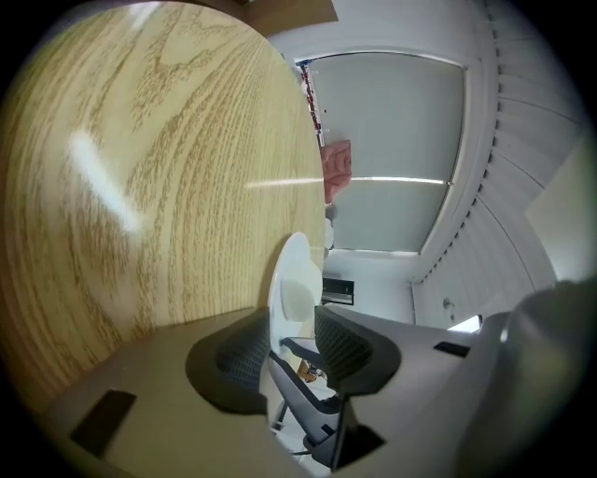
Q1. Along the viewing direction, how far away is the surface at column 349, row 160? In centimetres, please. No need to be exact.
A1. Approximately 167 cm.

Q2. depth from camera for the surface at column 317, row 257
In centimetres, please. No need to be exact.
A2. I'd estimate 37 cm.

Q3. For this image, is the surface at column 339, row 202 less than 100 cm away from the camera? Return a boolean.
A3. false

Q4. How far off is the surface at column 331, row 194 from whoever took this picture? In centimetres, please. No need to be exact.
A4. The surface at column 331, row 194 sits about 168 cm away.

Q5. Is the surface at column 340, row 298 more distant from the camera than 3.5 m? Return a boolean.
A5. false

